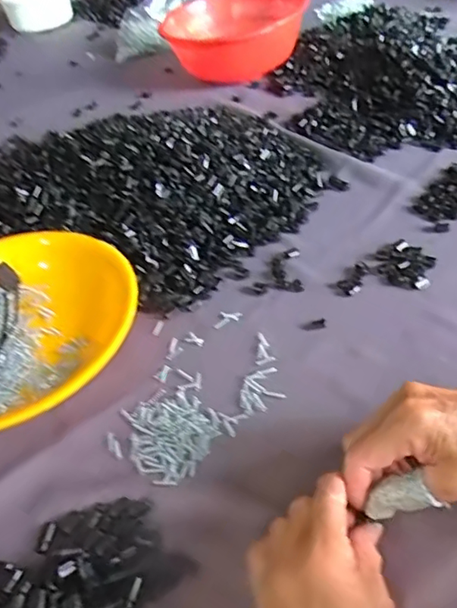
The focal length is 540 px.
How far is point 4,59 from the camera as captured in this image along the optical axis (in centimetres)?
116.7

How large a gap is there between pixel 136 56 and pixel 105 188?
60.3 cm

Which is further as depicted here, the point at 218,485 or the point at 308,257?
the point at 308,257

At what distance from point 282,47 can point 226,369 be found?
596mm

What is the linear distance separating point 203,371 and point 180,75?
0.659 metres

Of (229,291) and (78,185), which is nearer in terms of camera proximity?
(229,291)

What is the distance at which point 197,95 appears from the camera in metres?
0.877

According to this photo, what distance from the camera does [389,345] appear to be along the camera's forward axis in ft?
1.493

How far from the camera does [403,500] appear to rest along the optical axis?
32.8 cm

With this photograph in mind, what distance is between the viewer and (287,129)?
2.401 feet

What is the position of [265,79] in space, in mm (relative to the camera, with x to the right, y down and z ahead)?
(59, -359, 870)

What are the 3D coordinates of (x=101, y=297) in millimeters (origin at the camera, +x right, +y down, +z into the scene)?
(-126, -6, 537)

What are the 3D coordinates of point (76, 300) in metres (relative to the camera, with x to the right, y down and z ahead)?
(-0.151, -0.003, 0.542)

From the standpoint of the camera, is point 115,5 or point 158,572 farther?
point 115,5

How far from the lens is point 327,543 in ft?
0.935

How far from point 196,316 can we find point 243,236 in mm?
116

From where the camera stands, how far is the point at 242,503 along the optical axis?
0.375 metres

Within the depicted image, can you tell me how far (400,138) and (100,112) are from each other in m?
0.471

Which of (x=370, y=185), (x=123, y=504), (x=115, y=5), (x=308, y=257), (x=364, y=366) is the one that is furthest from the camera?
(x=115, y=5)

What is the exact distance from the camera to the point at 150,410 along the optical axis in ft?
1.453

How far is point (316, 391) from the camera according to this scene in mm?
435

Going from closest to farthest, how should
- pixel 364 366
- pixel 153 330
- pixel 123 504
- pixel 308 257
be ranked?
pixel 123 504
pixel 364 366
pixel 153 330
pixel 308 257

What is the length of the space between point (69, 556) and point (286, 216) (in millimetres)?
392
